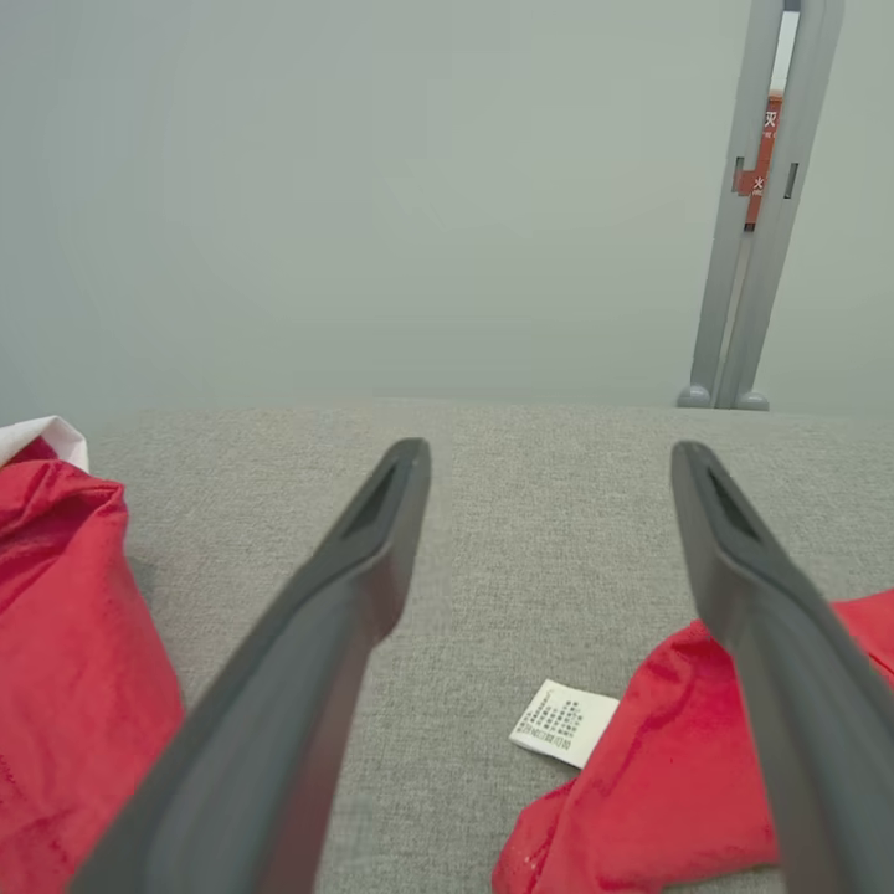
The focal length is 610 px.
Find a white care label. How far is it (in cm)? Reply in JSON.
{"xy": [566, 715], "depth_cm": 21.2}
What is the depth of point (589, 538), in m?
0.294
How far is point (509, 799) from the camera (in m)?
0.191
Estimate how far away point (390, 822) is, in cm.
18.5
